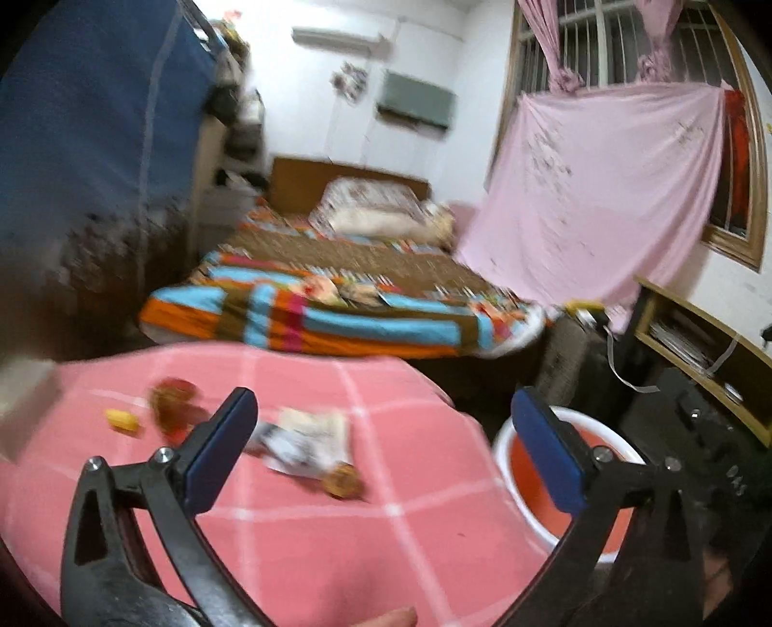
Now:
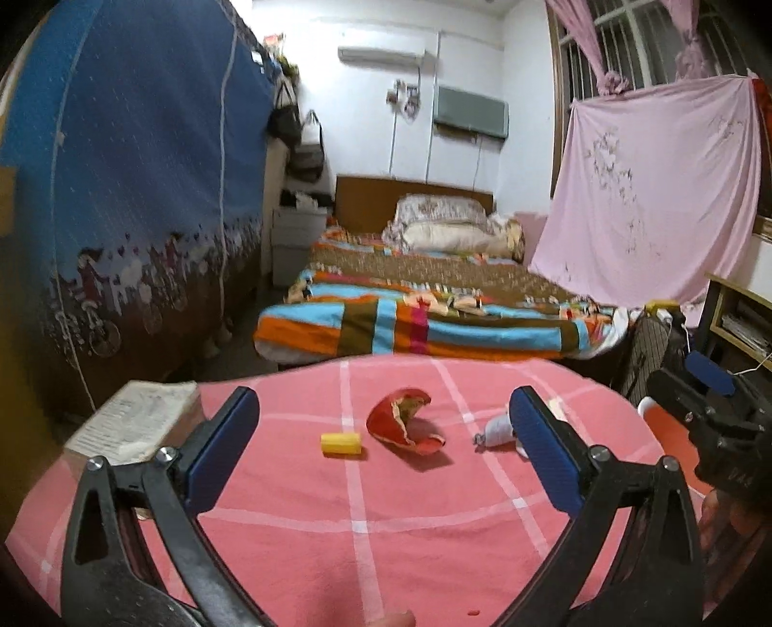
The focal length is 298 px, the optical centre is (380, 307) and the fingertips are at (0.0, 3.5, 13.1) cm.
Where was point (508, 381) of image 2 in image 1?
[330, 380]
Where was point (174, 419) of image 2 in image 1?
[26, 395]
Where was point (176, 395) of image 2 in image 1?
[35, 372]
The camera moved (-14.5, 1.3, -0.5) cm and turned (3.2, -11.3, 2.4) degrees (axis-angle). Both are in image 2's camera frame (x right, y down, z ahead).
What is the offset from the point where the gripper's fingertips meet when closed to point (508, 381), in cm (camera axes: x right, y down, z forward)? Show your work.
Same point in image 1: (330, 380)
Lens distortion: too large to triangulate
Estimated depth ≈ 29.8 cm
Right of the camera ≈ 14.0 cm
Down from the camera ≈ 8.1 cm
From the fingertips = (right, down, depth) - fingertips = (14.0, 8.1, 29.8) - (0.0, 3.5, 13.1) = (14.0, 4.6, 16.7) cm
Between the fingers? no
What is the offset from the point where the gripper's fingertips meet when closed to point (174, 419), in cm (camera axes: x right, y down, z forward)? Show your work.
Same point in image 1: (26, 395)
Lens distortion: too large to triangulate
Estimated depth ≈ 17.5 cm
Right of the camera ≈ -15.8 cm
Down from the camera ≈ 8.6 cm
From the fingertips = (right, down, depth) - fingertips = (-15.8, 8.6, 17.5) - (0.0, 3.5, 13.1) = (-15.8, 5.1, 4.4) cm
Between the fingers? no
